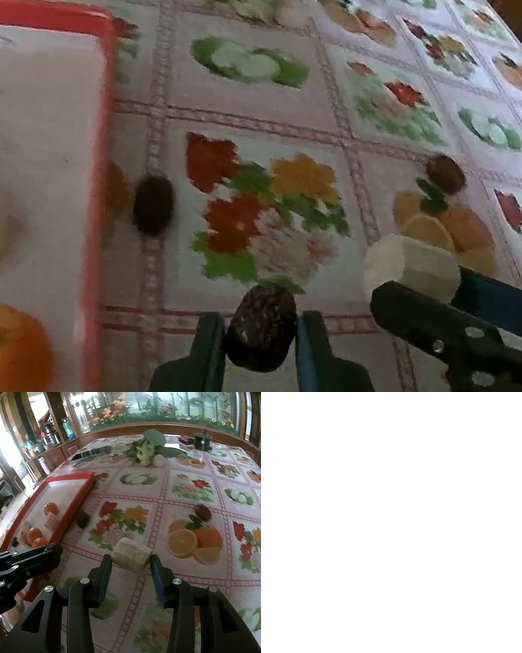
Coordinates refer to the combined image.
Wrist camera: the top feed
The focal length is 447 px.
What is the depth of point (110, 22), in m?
0.229
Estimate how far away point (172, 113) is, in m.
0.246
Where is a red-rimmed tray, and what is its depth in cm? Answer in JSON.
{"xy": [102, 116], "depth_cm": 18.8}
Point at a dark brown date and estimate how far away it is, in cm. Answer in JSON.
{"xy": [263, 327], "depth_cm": 11.5}
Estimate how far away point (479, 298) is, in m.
0.174
